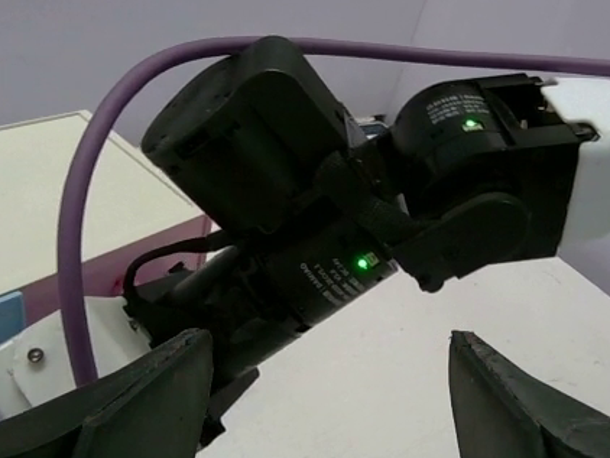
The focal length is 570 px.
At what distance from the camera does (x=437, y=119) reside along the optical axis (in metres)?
0.240

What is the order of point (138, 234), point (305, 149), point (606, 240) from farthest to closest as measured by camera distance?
point (606, 240)
point (138, 234)
point (305, 149)

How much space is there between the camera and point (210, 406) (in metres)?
0.256

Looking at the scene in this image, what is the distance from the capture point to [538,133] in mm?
219

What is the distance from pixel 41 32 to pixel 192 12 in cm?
18.6

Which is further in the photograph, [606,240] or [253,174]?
[606,240]

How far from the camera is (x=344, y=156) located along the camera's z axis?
0.220m

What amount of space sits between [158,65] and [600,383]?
0.613 m

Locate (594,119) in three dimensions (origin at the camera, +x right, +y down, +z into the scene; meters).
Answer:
(0.115, -0.044, 0.221)

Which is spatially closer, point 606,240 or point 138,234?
point 138,234

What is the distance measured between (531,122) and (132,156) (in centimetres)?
34.5

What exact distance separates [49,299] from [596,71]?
1.104ft

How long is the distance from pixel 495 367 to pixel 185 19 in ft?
2.451

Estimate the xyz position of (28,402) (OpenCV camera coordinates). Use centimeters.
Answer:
(-9.5, 6.0, 19.6)

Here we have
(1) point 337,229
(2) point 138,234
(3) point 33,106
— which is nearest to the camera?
(1) point 337,229

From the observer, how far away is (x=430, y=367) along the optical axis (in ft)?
1.922

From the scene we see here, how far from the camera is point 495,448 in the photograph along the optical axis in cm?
9.4

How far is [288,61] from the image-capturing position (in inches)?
8.23

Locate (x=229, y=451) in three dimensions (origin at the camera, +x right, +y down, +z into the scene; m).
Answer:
(-0.063, 0.185, 0.462)

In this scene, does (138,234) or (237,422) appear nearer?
(138,234)

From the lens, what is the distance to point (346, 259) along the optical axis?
0.795 ft

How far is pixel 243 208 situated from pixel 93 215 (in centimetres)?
22.6

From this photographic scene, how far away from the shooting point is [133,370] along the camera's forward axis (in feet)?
0.364
